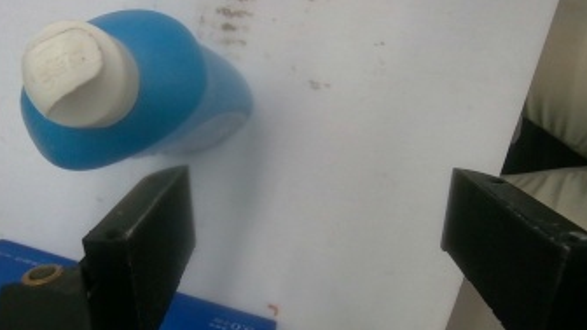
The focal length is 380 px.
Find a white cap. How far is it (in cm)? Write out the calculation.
Position in the image: (79, 68)
Opposite edges: (81, 21), (81, 126)
Size in the image = 126 - 21 = 105 px
Real size ~ 3.1 cm
Distance = focal length * real size / size in the image = 380 * 3.1 / 105 = 11.2 cm
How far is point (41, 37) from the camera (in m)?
0.107
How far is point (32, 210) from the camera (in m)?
0.314
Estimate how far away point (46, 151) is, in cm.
14.9
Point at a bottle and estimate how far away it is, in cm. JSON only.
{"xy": [130, 89], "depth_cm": 12.1}
